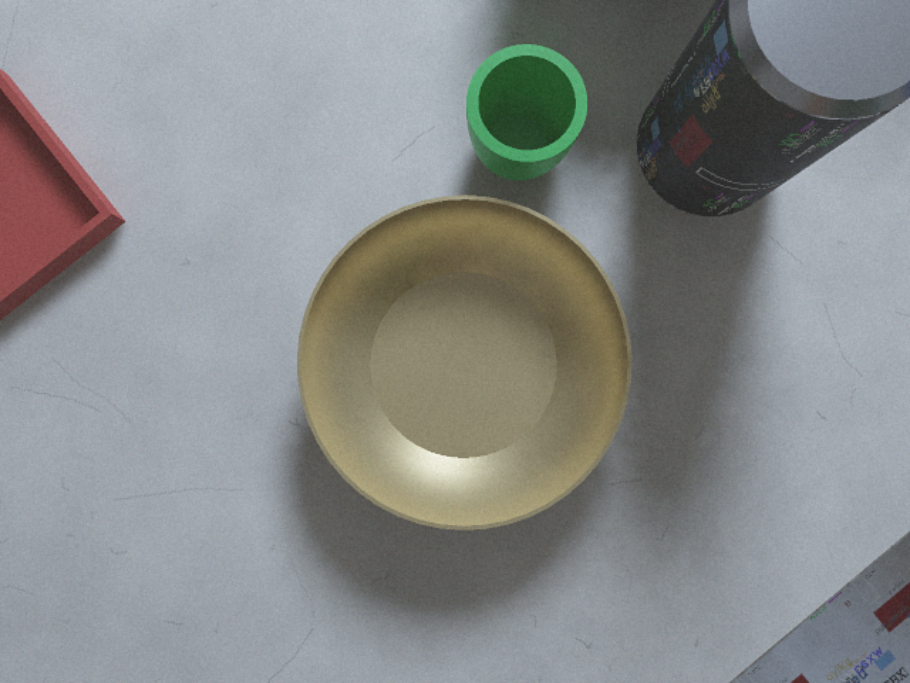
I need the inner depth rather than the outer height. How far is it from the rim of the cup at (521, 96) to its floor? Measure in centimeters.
4.4 cm

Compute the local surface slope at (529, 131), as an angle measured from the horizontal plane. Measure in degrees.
0°

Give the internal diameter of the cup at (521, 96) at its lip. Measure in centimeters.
3.9 cm

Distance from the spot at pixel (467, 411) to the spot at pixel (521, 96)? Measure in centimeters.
14.1 cm

